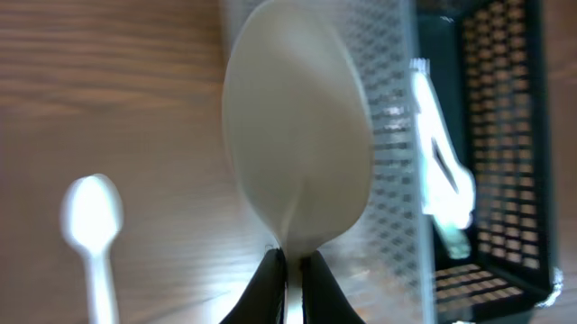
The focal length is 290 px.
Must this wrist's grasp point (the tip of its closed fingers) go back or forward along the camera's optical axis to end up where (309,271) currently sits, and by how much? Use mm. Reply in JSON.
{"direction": "back", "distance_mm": 20}

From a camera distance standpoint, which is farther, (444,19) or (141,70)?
(444,19)

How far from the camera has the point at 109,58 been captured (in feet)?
0.830

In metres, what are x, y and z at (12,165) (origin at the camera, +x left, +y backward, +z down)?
(0.231, -0.241, 0.002)

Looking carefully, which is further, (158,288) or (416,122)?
(158,288)

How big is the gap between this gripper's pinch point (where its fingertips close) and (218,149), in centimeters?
19.5

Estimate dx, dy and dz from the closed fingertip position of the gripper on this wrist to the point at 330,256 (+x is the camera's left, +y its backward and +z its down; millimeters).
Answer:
(-42, -201, 61)

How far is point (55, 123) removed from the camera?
246 millimetres

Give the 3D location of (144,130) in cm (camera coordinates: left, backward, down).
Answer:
(13.0, -26.0, -2.9)

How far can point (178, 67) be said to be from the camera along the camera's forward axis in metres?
0.264

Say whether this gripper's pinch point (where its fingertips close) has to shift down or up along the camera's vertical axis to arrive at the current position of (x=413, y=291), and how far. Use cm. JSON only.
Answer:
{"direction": "down", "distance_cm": 6.8}

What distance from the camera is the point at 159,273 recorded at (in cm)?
26.6

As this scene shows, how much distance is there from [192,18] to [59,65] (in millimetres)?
119

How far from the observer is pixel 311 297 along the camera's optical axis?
2.48 inches

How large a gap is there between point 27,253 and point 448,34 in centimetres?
44.5

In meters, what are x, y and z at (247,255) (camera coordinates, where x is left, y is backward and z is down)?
(0.041, -0.281, 0.089)

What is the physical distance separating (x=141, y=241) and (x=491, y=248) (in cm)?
33.7

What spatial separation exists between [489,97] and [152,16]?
12.49 inches

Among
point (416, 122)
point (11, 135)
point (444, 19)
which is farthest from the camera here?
point (444, 19)

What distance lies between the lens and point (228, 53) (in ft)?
0.893

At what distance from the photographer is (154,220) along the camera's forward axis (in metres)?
0.264

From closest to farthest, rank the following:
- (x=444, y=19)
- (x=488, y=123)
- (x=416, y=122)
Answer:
(x=416, y=122), (x=488, y=123), (x=444, y=19)

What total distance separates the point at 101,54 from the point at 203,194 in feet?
0.494

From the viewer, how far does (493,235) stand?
28.6 cm

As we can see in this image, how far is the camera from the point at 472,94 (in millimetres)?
287

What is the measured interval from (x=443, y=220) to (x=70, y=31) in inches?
15.41

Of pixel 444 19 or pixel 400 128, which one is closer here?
pixel 400 128
